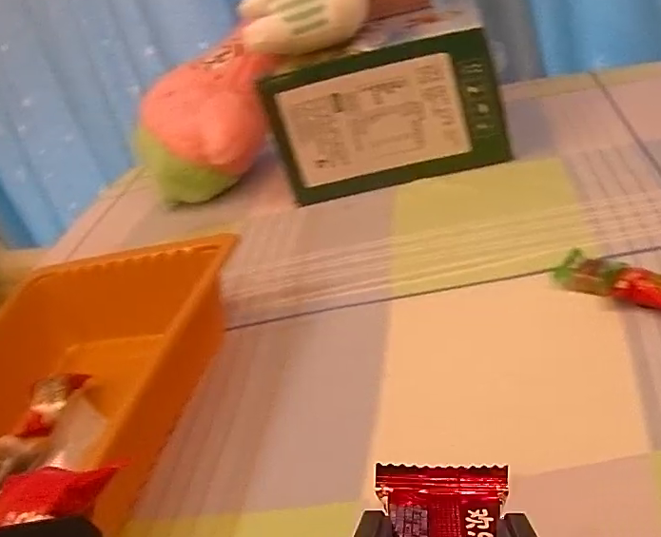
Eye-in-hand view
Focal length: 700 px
Q: distance between the surface at (577, 393) and the surface at (523, 141)? -> approximately 0.349 m
Please determine how far apart the surface at (136, 59) and the surface at (399, 13) are. -> approximately 0.604 m
What's the z-distance of the surface at (577, 393) from the camera? -> approximately 0.366 m
How far are the surface at (180, 323) and the surface at (150, 298) from each other? -> approximately 0.125 m
Need depth of the surface at (136, 59) from the camera. -> approximately 1.147 m
Which of the surface at (180, 323) and the surface at (74, 303) is at the greater distance from the camera? -> the surface at (74, 303)
The surface at (150, 298) or the surface at (523, 141), farther from camera? -> the surface at (523, 141)
